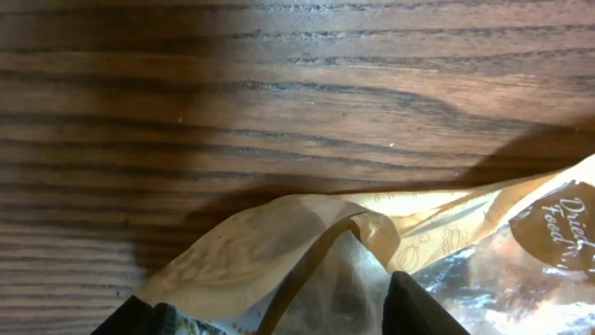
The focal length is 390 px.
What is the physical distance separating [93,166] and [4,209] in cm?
2.5

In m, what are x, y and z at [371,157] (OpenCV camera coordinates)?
(0.020, -0.003, 0.109)

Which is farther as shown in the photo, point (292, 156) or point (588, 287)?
point (588, 287)

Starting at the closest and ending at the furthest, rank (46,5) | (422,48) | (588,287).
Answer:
1. (46,5)
2. (422,48)
3. (588,287)

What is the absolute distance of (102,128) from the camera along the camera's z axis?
0.299 ft

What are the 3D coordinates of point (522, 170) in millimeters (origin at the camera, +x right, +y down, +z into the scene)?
(68, 1, 122)

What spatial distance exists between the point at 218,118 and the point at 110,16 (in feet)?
0.109

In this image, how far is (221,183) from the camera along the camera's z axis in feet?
0.337

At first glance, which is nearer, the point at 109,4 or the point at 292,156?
the point at 109,4

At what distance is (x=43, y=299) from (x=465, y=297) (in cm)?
11.9

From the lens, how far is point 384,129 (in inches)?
4.22

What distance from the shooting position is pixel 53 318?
0.348ft

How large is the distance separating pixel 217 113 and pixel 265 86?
0.54 inches

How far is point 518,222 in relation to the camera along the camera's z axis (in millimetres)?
116

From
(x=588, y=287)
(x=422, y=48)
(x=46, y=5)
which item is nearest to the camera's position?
(x=46, y=5)

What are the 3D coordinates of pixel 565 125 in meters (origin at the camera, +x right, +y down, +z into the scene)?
(0.079, -0.012, 0.119)

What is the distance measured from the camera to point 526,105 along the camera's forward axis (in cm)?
11.4

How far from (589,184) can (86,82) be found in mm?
137

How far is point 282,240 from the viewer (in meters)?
0.095

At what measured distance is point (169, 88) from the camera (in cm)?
9.1

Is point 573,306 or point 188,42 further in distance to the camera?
point 573,306

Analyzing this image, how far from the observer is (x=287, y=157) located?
10.4 cm

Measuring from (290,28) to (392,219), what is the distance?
0.057 meters
